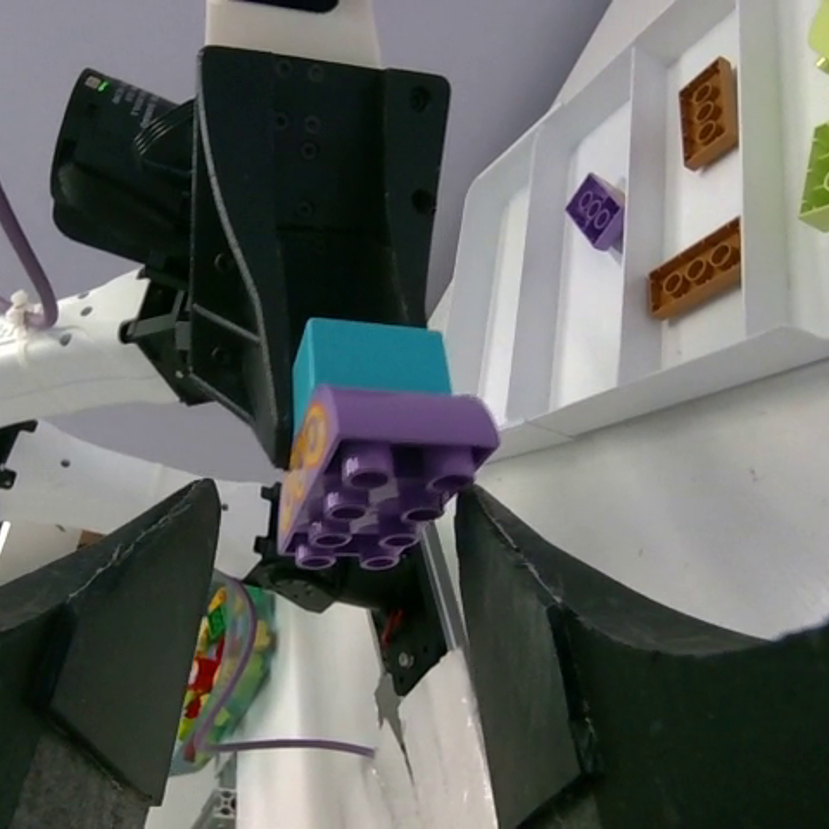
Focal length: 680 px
Would taping a card over the right half of the image leave the purple lego at column 596, row 208 mostly uncovered?
Options: no | yes
=> no
Pulling a string tight with the purple lego at column 596, row 208 as the anchor and the teal lego at column 348, row 354 as the far end, which way does it stretch in the image, left or right?
Options: left | right
=> left
Is the sign of range_to(the teal lego at column 348, row 354) minus range_to(the purple lego at column 596, row 208) negative or positive?
Options: negative | positive
=> negative
If the true camera distance of the teal lego at column 348, row 354 were mistakenly recorded as the distance of the purple lego at column 596, row 208, would the recorded value for the purple lego at column 596, row 208 be too low or too high?
Options: too low | too high
=> too low
